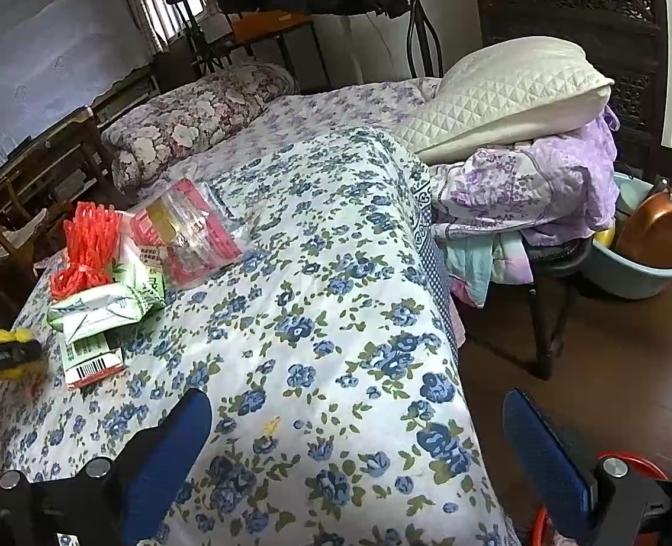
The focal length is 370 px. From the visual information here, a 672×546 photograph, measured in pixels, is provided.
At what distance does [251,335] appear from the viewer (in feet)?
0.652

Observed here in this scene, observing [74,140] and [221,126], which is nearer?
[221,126]

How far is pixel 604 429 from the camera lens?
48.5 centimetres

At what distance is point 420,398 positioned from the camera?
0.144m

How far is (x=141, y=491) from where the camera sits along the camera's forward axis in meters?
0.063

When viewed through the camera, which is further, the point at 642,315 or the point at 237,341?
the point at 642,315

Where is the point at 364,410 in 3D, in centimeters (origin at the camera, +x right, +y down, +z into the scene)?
(1.2, 5.8, 14.6)

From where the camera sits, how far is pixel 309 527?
11.3 centimetres

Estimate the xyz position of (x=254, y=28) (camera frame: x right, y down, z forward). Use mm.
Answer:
(-398, -1152, 1413)

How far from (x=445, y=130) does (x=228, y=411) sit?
1.528ft

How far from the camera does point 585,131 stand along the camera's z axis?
43.7cm

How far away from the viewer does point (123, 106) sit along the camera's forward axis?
277.3 centimetres

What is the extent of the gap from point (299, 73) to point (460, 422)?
190.2 cm

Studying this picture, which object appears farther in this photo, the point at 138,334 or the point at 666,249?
the point at 666,249

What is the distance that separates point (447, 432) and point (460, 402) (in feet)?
0.050

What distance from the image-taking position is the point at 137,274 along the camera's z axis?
24.2cm

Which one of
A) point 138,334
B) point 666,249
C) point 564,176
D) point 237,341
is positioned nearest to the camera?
point 237,341

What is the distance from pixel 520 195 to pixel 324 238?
0.273m

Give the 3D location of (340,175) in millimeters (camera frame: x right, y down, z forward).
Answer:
(3, -83, 304)

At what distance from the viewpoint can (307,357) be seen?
0.176m

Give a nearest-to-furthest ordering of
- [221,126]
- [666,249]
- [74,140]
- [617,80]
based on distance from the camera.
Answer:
[666,249], [617,80], [221,126], [74,140]

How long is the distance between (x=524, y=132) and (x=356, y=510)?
1.554 feet

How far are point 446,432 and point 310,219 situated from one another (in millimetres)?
181
